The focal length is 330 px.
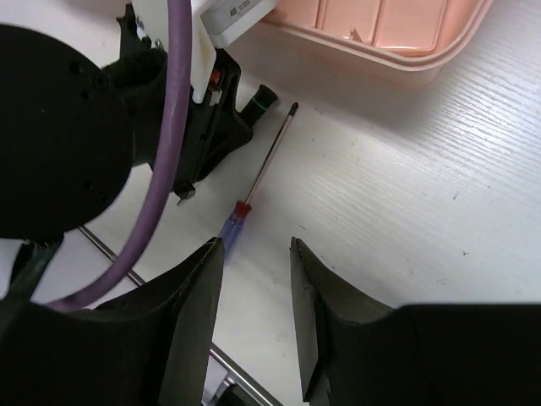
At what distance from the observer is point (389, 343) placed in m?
0.039

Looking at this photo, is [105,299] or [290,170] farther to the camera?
[105,299]

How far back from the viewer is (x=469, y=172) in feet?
0.758

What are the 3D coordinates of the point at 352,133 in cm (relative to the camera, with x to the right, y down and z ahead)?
(6.5, -5.9, 26.2)

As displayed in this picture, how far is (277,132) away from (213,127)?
0.091 metres

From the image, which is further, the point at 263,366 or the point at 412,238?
the point at 263,366

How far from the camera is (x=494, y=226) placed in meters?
0.228

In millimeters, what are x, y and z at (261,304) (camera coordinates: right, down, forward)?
(-9, 90, 310)

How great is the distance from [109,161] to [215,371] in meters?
0.273

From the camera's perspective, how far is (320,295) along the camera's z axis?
8.4 cm

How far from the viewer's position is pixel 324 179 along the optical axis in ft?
0.902

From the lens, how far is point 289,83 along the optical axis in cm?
28.0

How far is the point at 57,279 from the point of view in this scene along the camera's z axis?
1.405 ft

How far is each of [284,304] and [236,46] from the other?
0.237m

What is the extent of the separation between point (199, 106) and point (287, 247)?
0.504ft

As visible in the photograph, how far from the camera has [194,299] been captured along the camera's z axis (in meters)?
0.095

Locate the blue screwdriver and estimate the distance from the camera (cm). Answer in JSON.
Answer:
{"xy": [230, 228], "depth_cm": 30.4}

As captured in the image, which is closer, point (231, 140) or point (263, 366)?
point (231, 140)
